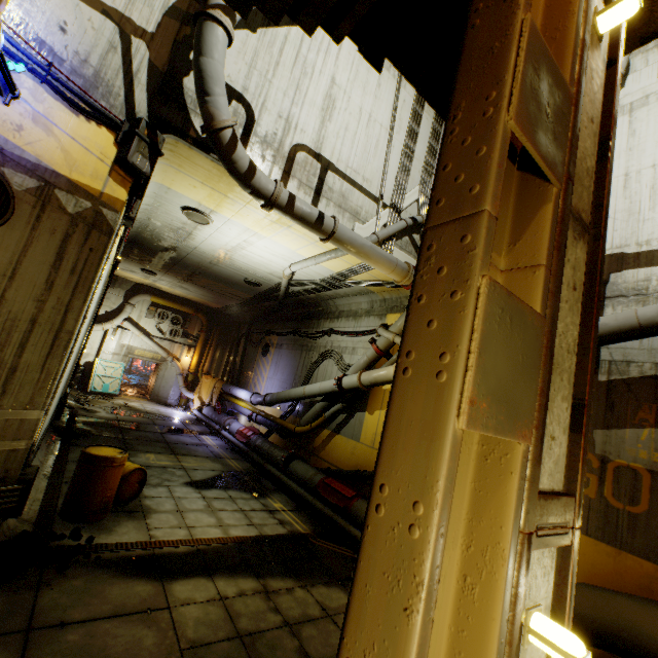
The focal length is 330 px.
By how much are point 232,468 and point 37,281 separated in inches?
348

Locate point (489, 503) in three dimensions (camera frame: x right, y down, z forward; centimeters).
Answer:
(58, 63, 118)

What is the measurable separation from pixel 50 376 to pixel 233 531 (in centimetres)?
470

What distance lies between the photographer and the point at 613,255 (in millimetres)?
6824

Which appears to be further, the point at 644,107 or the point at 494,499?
the point at 644,107

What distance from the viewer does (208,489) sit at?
8977 mm

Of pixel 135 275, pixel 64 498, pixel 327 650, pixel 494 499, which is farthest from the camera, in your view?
pixel 135 275

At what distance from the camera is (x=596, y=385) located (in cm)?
639

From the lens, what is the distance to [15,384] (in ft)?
14.9

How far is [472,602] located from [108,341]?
23.4 metres

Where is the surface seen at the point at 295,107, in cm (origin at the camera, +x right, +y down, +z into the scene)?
(-75, -497, 738)

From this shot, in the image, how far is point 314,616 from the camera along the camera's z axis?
16.5 ft

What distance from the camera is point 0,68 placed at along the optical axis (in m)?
3.55

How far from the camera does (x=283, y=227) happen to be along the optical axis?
8.63 metres

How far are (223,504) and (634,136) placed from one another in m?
12.7

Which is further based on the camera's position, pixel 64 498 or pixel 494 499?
pixel 64 498

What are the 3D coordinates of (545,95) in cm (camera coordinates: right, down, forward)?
(84, -90, 127)

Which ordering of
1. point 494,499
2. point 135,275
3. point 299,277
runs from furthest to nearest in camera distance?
point 135,275, point 299,277, point 494,499

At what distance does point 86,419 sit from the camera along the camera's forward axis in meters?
13.1

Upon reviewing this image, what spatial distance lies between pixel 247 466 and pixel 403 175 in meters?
11.1

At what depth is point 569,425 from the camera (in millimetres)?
1601

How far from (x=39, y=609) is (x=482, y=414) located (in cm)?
586

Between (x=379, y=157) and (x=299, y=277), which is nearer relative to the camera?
(x=379, y=157)
